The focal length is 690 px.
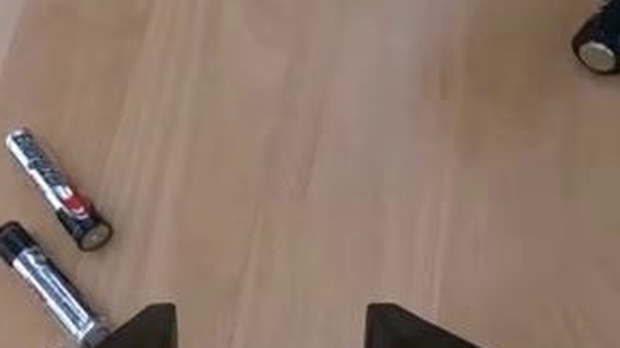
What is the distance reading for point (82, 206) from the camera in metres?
0.177

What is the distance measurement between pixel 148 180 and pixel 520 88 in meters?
0.097

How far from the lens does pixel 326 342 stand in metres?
0.160

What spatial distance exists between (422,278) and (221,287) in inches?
1.89

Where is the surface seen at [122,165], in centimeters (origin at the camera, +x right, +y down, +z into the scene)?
(-5.2, -0.2, 18.8)

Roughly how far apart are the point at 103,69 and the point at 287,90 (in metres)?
0.058

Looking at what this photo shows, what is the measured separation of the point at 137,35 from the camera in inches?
8.09

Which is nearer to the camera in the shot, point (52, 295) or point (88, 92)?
point (52, 295)

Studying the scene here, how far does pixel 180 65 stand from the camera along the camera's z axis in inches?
7.80

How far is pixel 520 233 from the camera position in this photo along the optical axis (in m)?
0.162

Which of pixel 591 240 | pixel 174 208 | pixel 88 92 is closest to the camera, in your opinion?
pixel 591 240

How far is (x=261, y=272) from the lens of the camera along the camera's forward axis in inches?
6.65

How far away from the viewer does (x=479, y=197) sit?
167mm

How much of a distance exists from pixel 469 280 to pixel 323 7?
0.085 meters

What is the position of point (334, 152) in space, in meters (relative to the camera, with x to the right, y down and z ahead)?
(0.006, -0.005, 0.178)

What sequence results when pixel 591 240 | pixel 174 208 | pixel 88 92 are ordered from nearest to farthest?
1. pixel 591 240
2. pixel 174 208
3. pixel 88 92

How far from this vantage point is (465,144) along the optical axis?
0.173 meters

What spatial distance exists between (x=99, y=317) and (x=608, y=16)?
0.140 meters

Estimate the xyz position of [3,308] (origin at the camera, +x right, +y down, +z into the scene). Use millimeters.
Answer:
(-83, 36, 177)

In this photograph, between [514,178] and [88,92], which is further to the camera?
[88,92]

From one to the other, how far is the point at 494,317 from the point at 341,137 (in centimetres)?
5.7

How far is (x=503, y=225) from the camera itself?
0.537 ft

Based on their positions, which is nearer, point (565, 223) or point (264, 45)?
point (565, 223)
